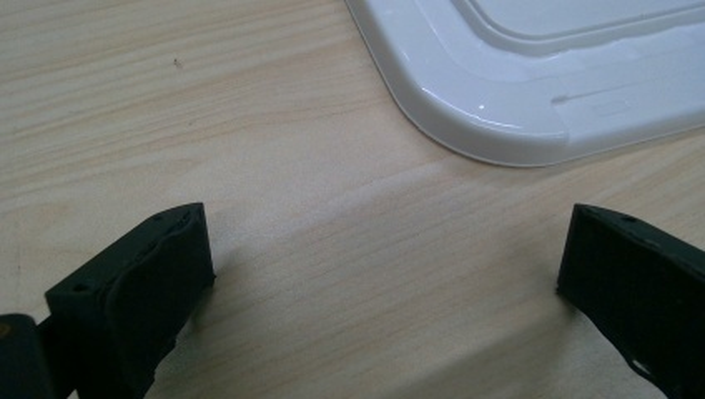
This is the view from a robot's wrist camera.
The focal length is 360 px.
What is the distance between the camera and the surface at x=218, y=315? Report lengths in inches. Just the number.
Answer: 3.7
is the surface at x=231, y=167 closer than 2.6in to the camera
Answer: no
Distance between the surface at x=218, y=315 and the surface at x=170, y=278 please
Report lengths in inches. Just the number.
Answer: 1.0
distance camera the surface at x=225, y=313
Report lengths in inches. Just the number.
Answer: 3.7
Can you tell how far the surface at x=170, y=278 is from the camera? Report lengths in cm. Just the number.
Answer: 7.1
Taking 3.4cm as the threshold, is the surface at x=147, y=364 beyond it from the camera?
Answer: yes
